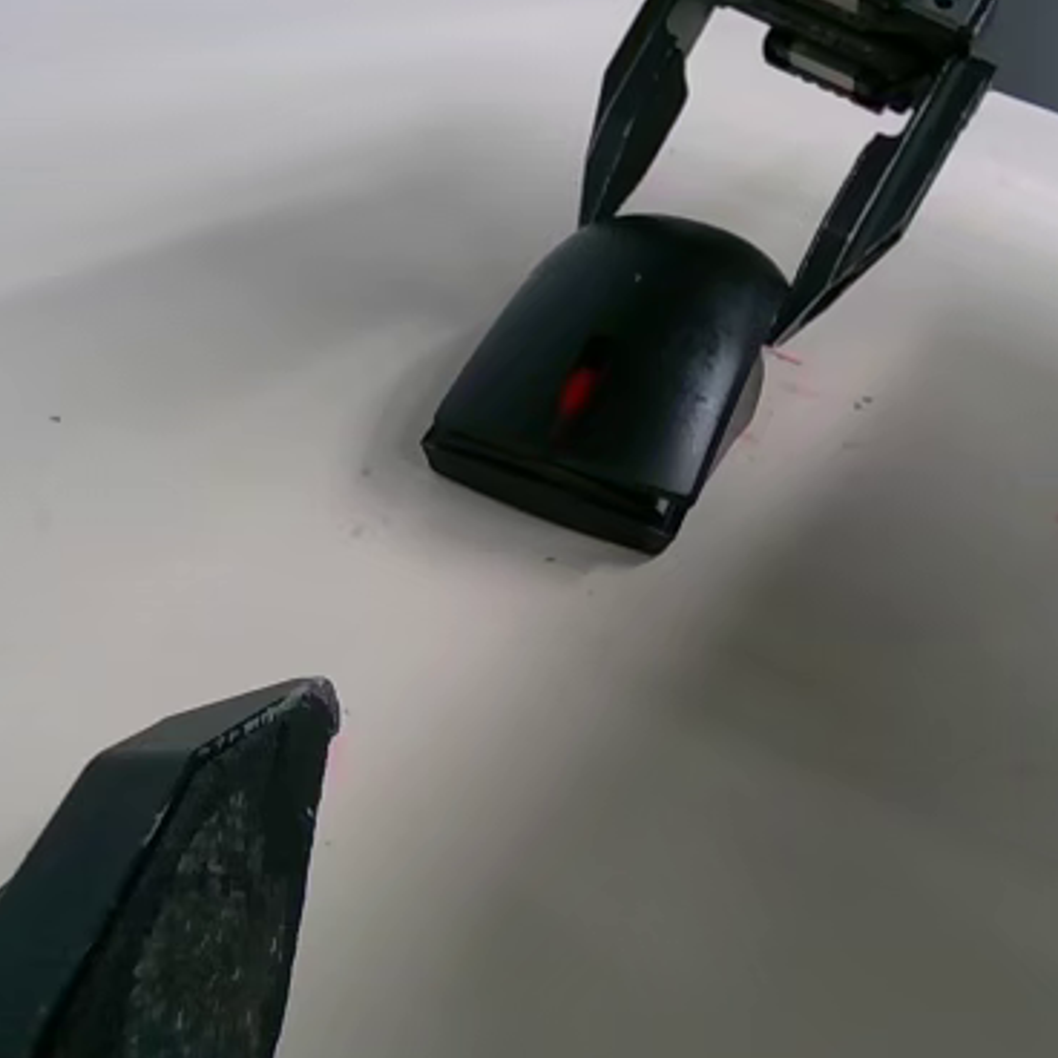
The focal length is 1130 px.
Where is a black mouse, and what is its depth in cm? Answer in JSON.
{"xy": [596, 409], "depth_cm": 23.9}
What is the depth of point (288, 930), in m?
0.090
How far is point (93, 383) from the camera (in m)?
0.244
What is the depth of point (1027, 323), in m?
0.399
